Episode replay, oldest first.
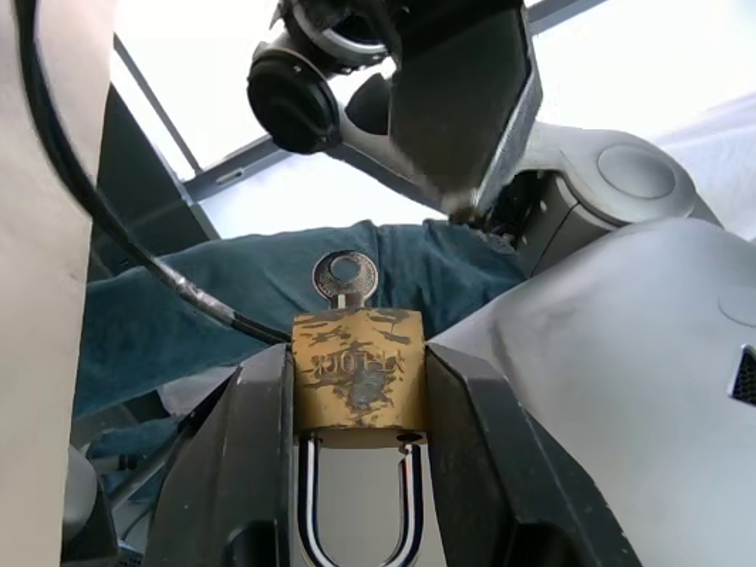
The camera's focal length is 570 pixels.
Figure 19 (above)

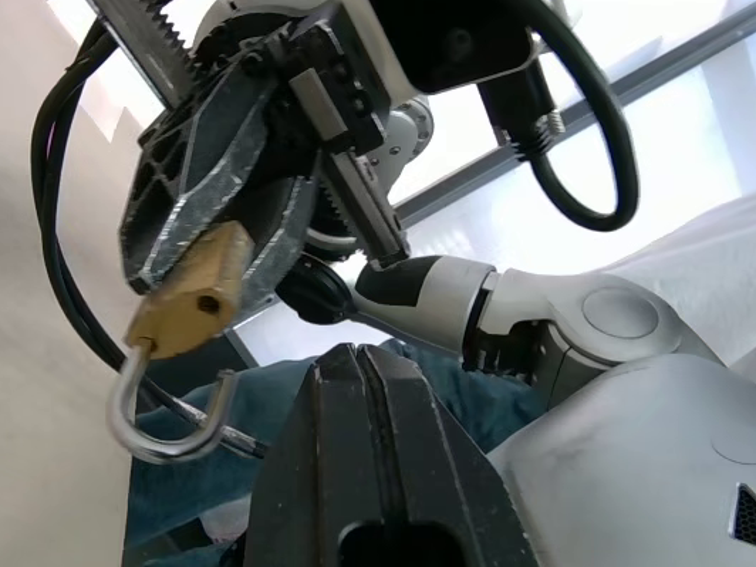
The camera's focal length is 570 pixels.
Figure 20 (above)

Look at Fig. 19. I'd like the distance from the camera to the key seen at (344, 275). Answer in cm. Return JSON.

{"answer_cm": 10.8}

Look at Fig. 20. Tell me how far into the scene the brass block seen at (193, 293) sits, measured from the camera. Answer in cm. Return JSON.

{"answer_cm": 9.8}

